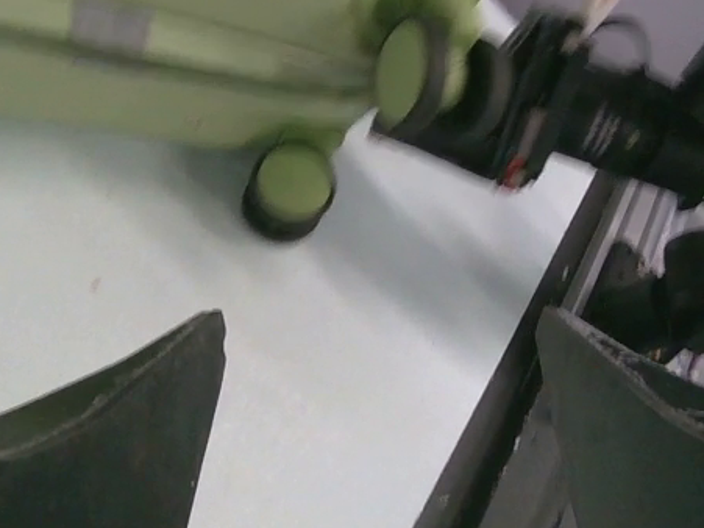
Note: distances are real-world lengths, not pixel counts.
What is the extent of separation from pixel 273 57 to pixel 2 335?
0.202m

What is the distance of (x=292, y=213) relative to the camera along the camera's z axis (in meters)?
0.386

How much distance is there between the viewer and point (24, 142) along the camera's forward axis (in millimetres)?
366

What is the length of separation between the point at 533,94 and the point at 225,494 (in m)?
0.284

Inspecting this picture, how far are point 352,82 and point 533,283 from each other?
0.284 meters

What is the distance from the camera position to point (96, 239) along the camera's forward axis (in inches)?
14.46

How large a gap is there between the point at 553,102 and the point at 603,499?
0.261 metres

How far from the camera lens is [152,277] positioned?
376 mm

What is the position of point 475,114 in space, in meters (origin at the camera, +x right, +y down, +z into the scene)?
(0.064, -0.077, 0.308)

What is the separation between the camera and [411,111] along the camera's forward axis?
28.5 cm

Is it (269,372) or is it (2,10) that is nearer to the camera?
(2,10)

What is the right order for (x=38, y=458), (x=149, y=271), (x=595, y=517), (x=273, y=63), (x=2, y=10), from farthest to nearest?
1. (x=149, y=271)
2. (x=273, y=63)
3. (x=2, y=10)
4. (x=595, y=517)
5. (x=38, y=458)

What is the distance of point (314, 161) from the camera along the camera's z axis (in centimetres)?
39.4

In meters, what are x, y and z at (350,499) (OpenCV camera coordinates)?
(0.000, 0.147, 0.390)

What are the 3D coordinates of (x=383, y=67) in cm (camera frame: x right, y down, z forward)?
(1.6, -9.8, 30.1)

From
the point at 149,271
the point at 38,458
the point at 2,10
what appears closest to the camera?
the point at 38,458

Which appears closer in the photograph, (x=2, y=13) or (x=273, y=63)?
(x=2, y=13)

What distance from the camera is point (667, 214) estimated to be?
0.680 meters

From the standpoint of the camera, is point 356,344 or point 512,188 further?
point 356,344

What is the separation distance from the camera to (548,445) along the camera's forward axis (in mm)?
476

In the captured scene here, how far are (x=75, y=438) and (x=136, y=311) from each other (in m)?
0.295

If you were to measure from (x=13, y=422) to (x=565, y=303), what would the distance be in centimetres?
52.4

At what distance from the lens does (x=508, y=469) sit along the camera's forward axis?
0.451 m
